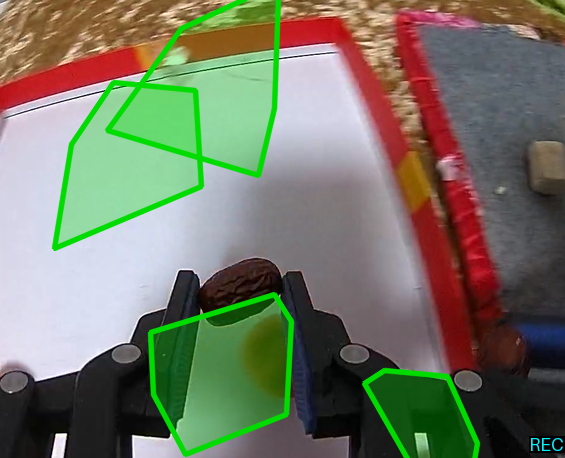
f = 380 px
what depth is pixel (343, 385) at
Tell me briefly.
Its depth is about 7.9 cm.
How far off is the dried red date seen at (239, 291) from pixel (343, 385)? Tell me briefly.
Somewhere around 4.8 cm.
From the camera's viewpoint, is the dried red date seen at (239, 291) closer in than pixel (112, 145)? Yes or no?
yes
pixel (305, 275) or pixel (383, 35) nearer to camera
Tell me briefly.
Pixel (305, 275) is nearer.
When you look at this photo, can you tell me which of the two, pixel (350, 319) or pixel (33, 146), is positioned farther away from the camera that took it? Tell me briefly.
Pixel (33, 146) is more distant.
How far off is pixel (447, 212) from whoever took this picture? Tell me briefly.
I'd say 18.5 cm.
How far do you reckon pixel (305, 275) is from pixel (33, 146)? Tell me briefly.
Around 19.2 cm, point to point.
